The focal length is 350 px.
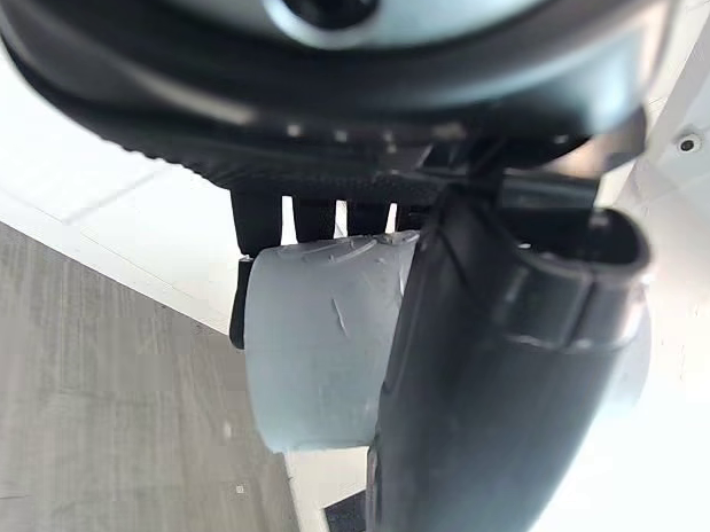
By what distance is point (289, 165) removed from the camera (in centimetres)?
6.4

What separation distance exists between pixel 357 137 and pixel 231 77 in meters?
0.019

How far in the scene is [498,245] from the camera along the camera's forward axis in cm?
4.7

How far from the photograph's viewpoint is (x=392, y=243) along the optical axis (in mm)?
111

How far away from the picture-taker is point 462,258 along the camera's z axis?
0.180 ft

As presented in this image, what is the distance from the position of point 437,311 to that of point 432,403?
1.9 centimetres

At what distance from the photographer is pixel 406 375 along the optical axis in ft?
0.238

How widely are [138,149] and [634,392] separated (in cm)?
14.6

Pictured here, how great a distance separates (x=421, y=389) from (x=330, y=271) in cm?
4.9

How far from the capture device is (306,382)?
100 mm

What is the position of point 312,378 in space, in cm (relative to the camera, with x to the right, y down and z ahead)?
(-1.2, 3.2, 10.0)

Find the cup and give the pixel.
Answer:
(314, 356)

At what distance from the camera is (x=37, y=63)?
52mm

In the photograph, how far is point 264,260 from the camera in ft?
0.386

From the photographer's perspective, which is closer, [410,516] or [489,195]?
[489,195]

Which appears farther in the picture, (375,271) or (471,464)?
(375,271)

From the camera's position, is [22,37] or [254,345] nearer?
[22,37]

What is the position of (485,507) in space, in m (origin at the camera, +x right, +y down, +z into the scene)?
(0.025, 0.047, 0.066)
